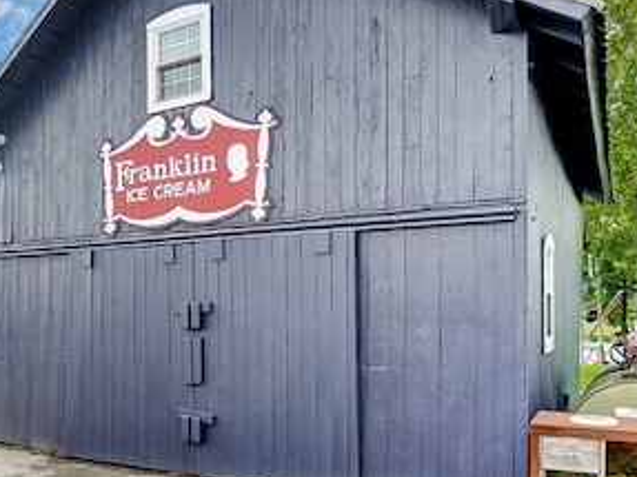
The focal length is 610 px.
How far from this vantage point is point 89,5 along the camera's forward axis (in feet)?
25.5

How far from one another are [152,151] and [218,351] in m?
2.49

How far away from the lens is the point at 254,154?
657cm

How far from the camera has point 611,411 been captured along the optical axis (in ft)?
18.5

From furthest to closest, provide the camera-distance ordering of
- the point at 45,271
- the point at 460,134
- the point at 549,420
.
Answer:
the point at 45,271, the point at 460,134, the point at 549,420

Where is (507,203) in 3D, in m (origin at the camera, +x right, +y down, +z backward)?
(1.51, -0.26, -5.58)

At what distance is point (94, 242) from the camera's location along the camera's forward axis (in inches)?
288

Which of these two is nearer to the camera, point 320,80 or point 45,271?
point 320,80

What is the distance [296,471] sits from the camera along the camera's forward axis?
5980mm

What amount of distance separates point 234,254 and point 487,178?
2557 mm

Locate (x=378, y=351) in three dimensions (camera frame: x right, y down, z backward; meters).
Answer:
(0.52, 1.08, -5.87)

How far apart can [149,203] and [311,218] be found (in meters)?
2.04

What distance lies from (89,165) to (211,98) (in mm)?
1916

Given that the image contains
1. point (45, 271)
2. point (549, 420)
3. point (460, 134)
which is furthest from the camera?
point (45, 271)

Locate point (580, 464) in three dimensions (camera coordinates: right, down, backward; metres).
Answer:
(1.79, 1.62, -4.60)

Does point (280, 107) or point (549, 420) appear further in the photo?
point (280, 107)

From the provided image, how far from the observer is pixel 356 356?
19.2 feet

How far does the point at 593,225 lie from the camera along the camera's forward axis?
17.3 meters

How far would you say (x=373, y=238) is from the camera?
19.9 feet

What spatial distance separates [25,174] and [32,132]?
58cm

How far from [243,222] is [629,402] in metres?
3.86

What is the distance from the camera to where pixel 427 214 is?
229 inches
